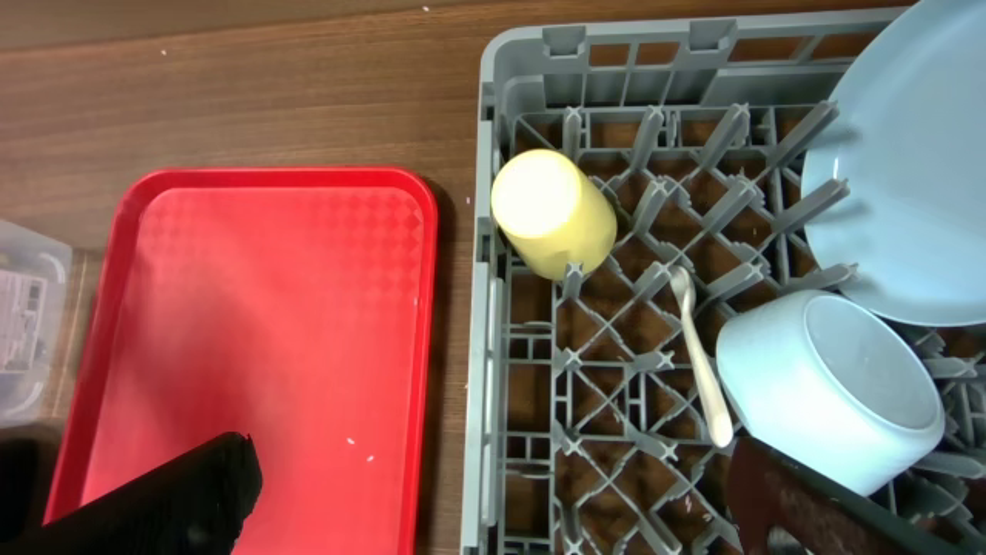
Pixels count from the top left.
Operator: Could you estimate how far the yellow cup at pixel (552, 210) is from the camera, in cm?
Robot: 30.1 centimeters.
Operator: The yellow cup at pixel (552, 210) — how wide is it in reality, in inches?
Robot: 2.4 inches.
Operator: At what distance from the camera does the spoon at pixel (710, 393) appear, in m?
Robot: 0.277 meters.
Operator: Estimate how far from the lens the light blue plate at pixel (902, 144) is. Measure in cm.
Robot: 30.6 centimeters.
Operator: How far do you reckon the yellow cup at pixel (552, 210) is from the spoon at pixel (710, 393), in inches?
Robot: 5.4 inches.
